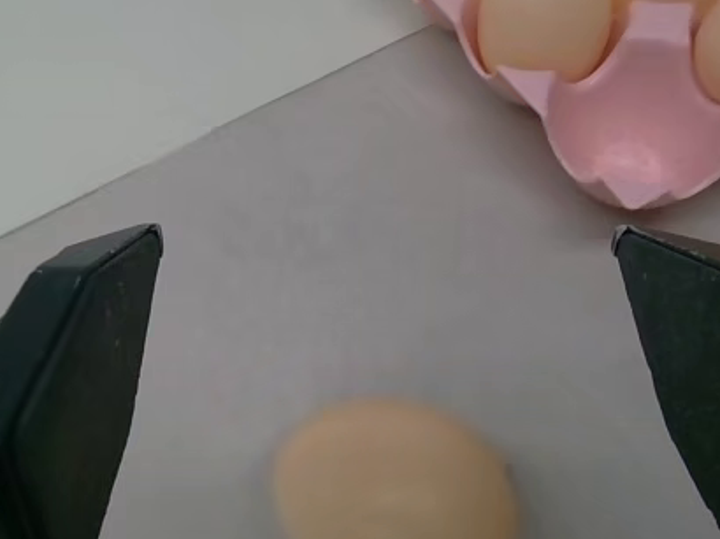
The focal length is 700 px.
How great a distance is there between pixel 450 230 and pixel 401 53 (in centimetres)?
8.0

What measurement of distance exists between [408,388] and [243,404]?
4.1 centimetres

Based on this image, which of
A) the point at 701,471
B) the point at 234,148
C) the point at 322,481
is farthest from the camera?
the point at 234,148

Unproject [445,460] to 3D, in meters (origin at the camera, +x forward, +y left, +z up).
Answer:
(0.132, -0.016, -0.035)

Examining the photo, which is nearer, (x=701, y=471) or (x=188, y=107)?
(x=701, y=471)

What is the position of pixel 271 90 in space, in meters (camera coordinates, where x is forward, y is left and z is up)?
(0.235, 0.031, 0.063)

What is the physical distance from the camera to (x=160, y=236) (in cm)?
10.5

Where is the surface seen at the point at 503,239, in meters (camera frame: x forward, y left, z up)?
(0.195, -0.040, 0.009)

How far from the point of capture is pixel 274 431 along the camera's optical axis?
0.17m

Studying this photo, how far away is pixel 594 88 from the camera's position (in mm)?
195

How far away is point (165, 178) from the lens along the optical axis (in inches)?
8.54

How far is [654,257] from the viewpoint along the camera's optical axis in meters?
0.10

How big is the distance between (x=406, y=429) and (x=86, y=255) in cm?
7.3

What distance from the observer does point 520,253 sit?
0.19 metres

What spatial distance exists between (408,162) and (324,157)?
1.05 inches

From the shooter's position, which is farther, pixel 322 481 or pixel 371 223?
pixel 371 223

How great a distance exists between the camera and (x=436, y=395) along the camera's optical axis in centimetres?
17.0

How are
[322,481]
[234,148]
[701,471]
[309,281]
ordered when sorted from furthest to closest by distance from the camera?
[234,148], [309,281], [322,481], [701,471]

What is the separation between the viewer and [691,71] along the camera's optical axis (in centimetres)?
19.1

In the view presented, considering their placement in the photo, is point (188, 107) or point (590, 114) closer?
point (590, 114)

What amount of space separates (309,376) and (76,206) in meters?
0.10

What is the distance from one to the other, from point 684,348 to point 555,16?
129 mm

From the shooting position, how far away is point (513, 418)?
0.543ft
